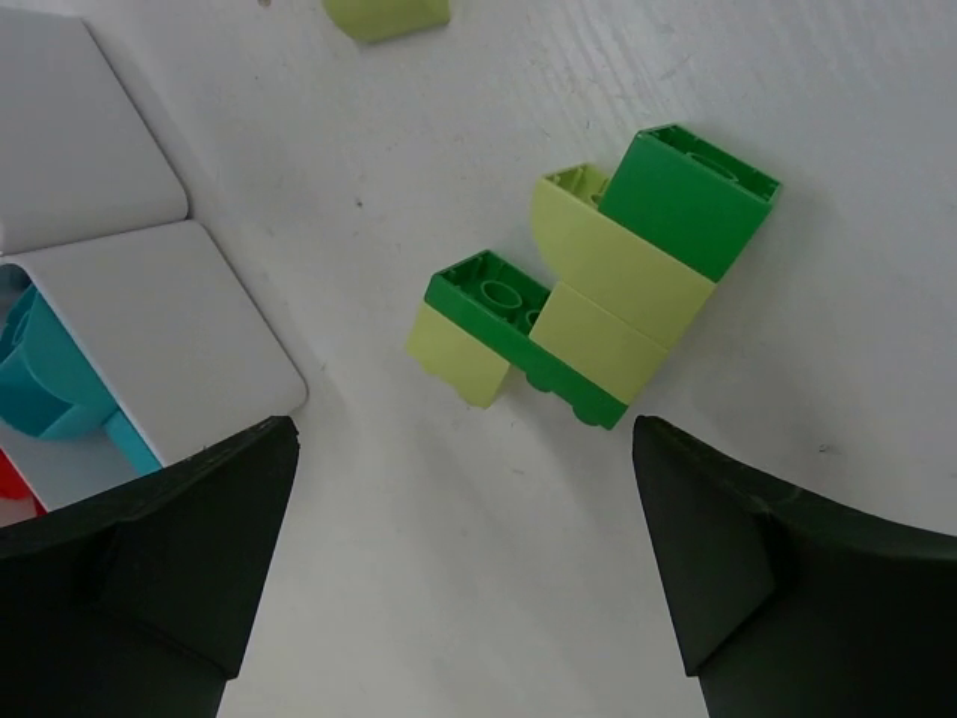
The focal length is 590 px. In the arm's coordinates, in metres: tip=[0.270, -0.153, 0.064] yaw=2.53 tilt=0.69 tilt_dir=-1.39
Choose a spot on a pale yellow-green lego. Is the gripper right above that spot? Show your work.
Pale yellow-green lego: at (622, 272)
Spot straight below the gripper: (499, 397)
Gap right in the picture ~ 0.032 m
Gap up in the picture ~ 0.041 m
Picture right, in the arm's axes = (cos(yaw), sin(yaw)) = (cos(2.53), sin(2.53)) = (-0.819, 0.574)
Picture up, in the arm's axes = (-sin(yaw), cos(yaw)) = (-0.574, -0.819)
Move = gap right * picture right + gap up * picture up = 0.032 * (-0.819, 0.574) + 0.041 * (-0.574, -0.819) = (-0.050, -0.015) m
New position = tip + move = (0.270, -0.153) + (-0.050, -0.015) = (0.220, -0.168) m
Distance to move = sqrt((-0.050)**2 + (-0.015)**2) = 0.052 m
Lined up (within 0.02 m)? 0.052 >= 0.02, so no
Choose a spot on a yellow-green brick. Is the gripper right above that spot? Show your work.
Yellow-green brick: at (450, 355)
Spot straight below the gripper: (499, 397)
Gap right in the picture ~ -0.015 m
Gap up in the picture ~ 0.010 m
Picture right, in the arm's axes = (cos(yaw), sin(yaw)) = (cos(2.53), sin(2.53)) = (-0.819, 0.574)
Picture up, in the arm's axes = (-sin(yaw), cos(yaw)) = (-0.574, -0.819)
Move = gap right * picture right + gap up * picture up = -0.015 * (-0.819, 0.574) + 0.010 * (-0.574, -0.819) = (0.007, -0.017) m
New position = tip + move = (0.270, -0.153) + (0.007, -0.017) = (0.277, -0.170) m
Distance to move = sqrt(0.007**2 + (-0.017)**2) = 0.018 m
Lined up (within 0.02 m)? 0.018 < 0.02, so yes
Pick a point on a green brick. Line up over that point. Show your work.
Green brick: at (690, 198)
Spot straight below the gripper: (499, 397)
Gap right in the picture ~ 0.045 m
Gap up in the picture ~ 0.058 m
Picture right, in the arm's axes = (cos(yaw), sin(yaw)) = (cos(2.53), sin(2.53)) = (-0.819, 0.574)
Picture up, in the arm's axes = (-sin(yaw), cos(yaw)) = (-0.574, -0.819)
Move = gap right * picture right + gap up * picture up = 0.045 * (-0.819, 0.574) + 0.058 * (-0.574, -0.819) = (-0.070, -0.022) m
New position = tip + move = (0.270, -0.153) + (-0.070, -0.022) = (0.200, -0.175) m
Distance to move = sqrt((-0.070)**2 + (-0.022)**2) = 0.073 m
Already lined up (within 0.02 m)? 0.073 >= 0.02, so no
